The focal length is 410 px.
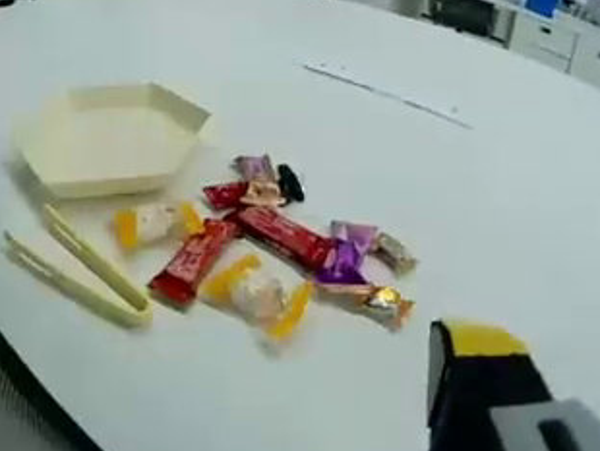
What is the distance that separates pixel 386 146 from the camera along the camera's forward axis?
48.8cm

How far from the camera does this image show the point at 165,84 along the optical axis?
0.538 meters

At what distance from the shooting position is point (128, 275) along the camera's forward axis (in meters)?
0.290

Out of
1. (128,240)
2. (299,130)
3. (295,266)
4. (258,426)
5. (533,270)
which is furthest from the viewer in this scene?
(299,130)

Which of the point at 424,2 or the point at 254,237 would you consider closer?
the point at 254,237

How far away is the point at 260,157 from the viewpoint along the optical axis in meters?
0.403

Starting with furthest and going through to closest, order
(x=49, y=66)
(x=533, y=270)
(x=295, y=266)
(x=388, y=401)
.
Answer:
(x=49, y=66), (x=533, y=270), (x=295, y=266), (x=388, y=401)

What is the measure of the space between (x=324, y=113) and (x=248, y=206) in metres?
0.233

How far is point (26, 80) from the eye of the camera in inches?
19.78

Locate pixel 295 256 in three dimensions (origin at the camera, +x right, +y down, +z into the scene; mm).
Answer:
(-3, 25, 328)

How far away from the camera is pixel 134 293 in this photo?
0.278 metres

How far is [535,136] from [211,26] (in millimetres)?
680

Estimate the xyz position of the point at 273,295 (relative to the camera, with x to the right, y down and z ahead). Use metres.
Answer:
(-0.017, 0.048, 0.280)

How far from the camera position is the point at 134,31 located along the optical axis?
0.708 meters

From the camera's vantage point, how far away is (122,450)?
0.646 ft

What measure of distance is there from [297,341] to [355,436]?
0.080 meters

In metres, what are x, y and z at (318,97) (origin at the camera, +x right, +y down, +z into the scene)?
(0.030, -0.180, 0.564)

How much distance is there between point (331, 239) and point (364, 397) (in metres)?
0.136

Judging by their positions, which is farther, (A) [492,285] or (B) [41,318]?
(A) [492,285]

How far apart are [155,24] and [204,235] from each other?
0.665m

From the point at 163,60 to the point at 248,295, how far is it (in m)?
0.489

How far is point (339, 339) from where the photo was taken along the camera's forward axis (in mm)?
285
